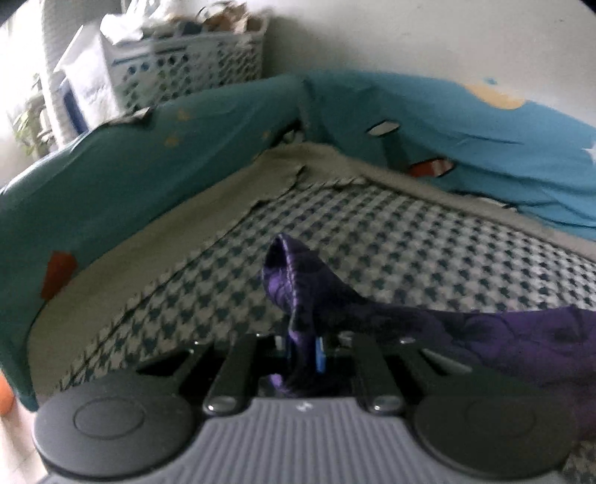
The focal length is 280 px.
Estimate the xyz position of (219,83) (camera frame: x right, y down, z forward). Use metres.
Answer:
(-0.159, -0.322, 0.427)

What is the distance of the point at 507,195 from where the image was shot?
31.3 cm

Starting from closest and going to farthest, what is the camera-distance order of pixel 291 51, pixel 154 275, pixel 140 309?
pixel 140 309, pixel 154 275, pixel 291 51

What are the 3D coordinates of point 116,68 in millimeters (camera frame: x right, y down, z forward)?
(-264, -264, 254)

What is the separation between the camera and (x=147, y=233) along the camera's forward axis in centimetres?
28.5

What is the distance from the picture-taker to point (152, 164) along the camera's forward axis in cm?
26.9

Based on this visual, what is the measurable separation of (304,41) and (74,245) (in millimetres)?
559

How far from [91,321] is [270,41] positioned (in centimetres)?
64.0

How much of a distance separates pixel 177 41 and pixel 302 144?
0.282 metres

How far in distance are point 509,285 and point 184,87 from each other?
53.3 cm

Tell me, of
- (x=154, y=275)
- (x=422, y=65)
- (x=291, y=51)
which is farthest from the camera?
(x=291, y=51)

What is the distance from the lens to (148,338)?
205mm

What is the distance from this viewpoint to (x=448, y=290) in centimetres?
23.6

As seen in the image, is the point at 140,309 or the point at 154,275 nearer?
the point at 140,309

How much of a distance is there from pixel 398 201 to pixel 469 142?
14.8 cm

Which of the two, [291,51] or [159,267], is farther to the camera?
[291,51]

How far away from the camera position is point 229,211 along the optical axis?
34.2 centimetres

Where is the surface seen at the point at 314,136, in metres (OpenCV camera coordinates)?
(0.017, -0.204, 0.445)

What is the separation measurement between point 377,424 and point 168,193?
1.062ft

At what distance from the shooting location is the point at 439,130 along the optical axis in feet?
1.133

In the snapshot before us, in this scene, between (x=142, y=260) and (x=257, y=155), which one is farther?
(x=257, y=155)

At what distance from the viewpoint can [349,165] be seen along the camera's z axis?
0.402m

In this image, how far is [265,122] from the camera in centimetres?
38.5
